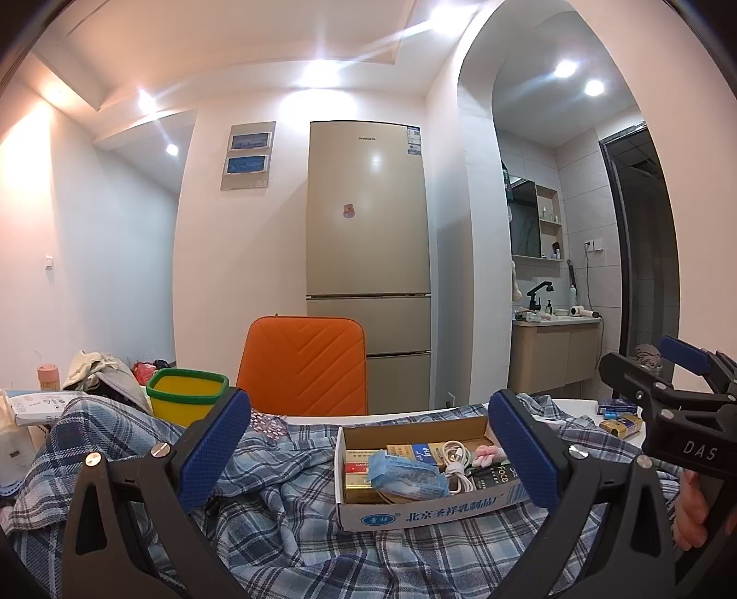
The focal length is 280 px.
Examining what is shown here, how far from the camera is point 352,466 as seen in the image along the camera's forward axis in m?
0.300

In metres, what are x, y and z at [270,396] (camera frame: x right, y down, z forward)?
(-0.262, 0.239, 0.706)

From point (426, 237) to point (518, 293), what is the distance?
61.0cm

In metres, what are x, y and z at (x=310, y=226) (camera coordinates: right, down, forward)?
(-0.233, -0.333, 1.105)

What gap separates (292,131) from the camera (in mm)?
1555

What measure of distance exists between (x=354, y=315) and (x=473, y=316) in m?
0.587

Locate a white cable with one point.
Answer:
(453, 456)

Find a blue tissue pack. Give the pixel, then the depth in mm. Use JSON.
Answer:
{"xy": [405, 474], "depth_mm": 234}

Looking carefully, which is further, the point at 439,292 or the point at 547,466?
the point at 439,292

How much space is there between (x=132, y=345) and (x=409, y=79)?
359.7cm

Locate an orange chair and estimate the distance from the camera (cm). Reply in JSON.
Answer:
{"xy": [304, 364], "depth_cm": 71.1}

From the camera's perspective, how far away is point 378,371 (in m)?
1.161

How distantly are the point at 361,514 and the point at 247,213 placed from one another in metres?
1.698

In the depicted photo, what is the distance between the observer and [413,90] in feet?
5.220

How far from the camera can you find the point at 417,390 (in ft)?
3.904

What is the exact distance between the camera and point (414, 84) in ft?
4.990

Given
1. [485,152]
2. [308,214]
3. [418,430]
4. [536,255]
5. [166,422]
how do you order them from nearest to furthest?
[166,422], [418,430], [308,214], [485,152], [536,255]

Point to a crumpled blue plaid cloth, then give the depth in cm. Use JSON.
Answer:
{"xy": [286, 520], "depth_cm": 20.3}

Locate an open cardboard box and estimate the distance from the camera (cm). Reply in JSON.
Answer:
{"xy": [414, 508], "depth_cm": 21.1}

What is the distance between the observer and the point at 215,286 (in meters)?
1.532

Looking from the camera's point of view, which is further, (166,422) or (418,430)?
(418,430)

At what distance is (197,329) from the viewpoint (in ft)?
5.001
